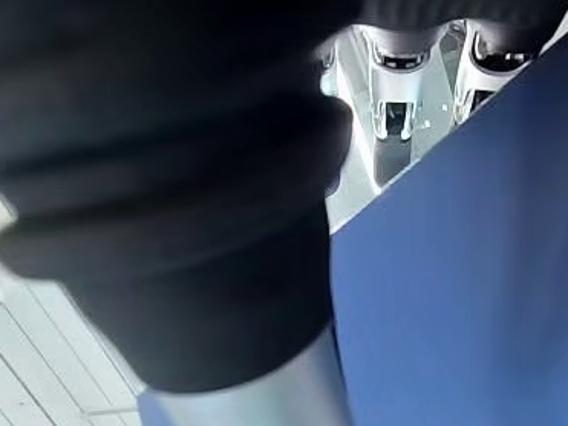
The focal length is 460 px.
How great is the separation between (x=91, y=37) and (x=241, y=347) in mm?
48

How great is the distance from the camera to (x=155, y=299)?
0.057m

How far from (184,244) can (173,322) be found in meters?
0.013

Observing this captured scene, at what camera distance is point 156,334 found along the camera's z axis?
2.42 inches

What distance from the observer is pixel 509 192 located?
155mm

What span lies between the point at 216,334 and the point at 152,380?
0.018 meters

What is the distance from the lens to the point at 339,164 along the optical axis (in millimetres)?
68

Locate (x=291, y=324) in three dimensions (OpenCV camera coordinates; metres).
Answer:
(0.001, 0.020, 0.083)

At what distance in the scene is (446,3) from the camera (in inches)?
2.96

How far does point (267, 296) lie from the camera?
71 mm

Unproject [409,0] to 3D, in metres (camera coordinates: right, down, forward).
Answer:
(0.019, -0.031, 0.074)

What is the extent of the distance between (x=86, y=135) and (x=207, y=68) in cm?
1.5

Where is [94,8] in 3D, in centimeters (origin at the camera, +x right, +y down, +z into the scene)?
(-1.9, -2.1, 5.5)

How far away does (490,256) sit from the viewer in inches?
6.51

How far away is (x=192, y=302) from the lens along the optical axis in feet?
0.203

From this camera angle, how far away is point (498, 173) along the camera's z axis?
156 mm

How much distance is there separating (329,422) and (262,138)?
7.3 centimetres
